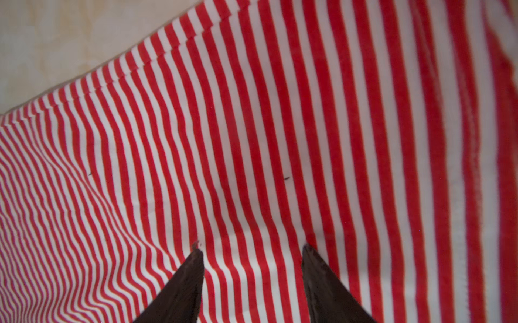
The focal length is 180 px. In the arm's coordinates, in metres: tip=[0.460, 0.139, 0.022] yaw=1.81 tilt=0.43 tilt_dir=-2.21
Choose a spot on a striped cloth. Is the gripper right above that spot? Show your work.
Striped cloth: at (285, 123)
Going straight down, the gripper lands at: (256, 243)
Gap right in the picture: about 0.015 m
Gap up in the picture: about 0.065 m
Picture right, in the arm's axes = (cos(yaw), sin(yaw)) = (cos(1.81), sin(1.81)) = (-0.237, 0.972)
Picture up, in the arm's axes = (-sin(yaw), cos(yaw)) = (-0.972, -0.237)
Move = gap right * picture right + gap up * picture up = 0.015 * (-0.237, 0.972) + 0.065 * (-0.972, -0.237) = (-0.067, -0.001) m
Target = tip + move = (0.460, 0.139) + (-0.067, -0.001) = (0.393, 0.138) m
Length of the move = sqrt((-0.067)^2 + (-0.001)^2) = 0.067 m
Lined up (within 0.02 m)? 0.067 >= 0.02, so no
